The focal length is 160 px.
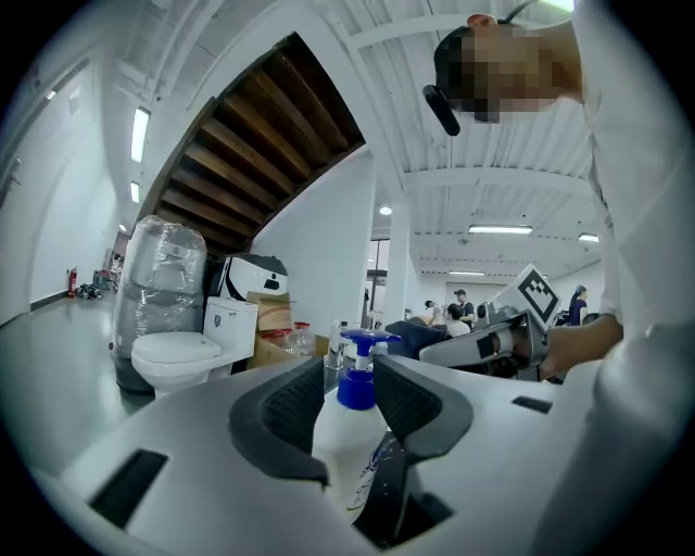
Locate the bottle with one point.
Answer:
[341,441]

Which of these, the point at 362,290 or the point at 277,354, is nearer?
the point at 277,354

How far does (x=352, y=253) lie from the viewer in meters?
1.40

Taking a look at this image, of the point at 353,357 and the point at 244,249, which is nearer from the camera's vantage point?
the point at 353,357

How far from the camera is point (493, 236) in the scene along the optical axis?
2771 millimetres

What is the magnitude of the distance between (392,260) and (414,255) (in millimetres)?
2937

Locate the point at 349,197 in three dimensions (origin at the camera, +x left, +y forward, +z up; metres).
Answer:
(-0.020, 1.566, 0.804)

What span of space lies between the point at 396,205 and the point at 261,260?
1.96 metres

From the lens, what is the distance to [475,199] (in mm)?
2069

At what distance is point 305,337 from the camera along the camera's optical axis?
1.24 meters

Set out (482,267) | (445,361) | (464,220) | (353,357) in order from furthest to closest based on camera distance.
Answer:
1. (482,267)
2. (464,220)
3. (353,357)
4. (445,361)

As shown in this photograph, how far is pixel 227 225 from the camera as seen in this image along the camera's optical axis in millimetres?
1701

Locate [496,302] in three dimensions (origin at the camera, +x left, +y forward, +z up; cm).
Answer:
(-19.5, 17.0, -3.4)

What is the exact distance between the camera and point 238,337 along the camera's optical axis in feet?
2.59

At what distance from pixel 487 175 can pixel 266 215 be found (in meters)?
2.79

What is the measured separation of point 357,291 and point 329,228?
0.69 m

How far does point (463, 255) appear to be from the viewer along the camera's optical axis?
13.109ft

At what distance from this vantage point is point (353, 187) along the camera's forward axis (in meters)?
1.58
